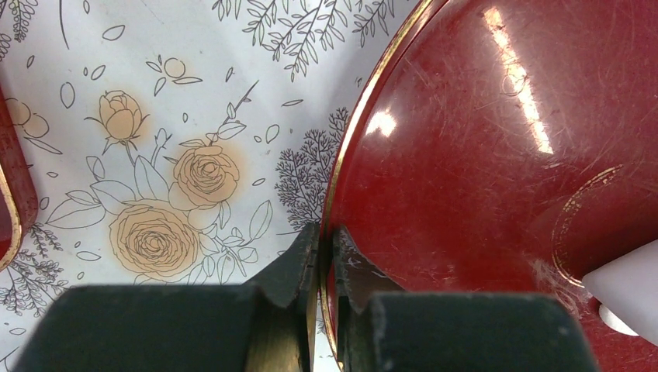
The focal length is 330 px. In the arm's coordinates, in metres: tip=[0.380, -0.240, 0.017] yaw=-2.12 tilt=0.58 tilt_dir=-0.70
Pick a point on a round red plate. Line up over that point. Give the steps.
Round red plate: pixel (492, 197)
Spot straight below the gripper: (325, 227)
Error right in the picture ≈ 0.077 m
Error up in the picture ≈ 0.013 m
Picture right, in the arm's axes = (cos(yaw), sin(yaw)) = (cos(-2.12), sin(-2.12)) = (-0.522, -0.853)
Picture up, in the arm's axes = (-sin(yaw), cos(yaw)) = (0.853, -0.522)
Move = error right * picture right + error up * picture up = 0.077 * (-0.522, -0.853) + 0.013 * (0.853, -0.522) = (-0.029, -0.072) m
New position = tip + move = (0.380, -0.240) + (-0.029, -0.072) = (0.351, -0.312) m
Distance to move = sqrt((-0.029)^2 + (-0.072)^2) = 0.078 m
Already lined up (within 0.02 m)? 0.078 >= 0.02, so no
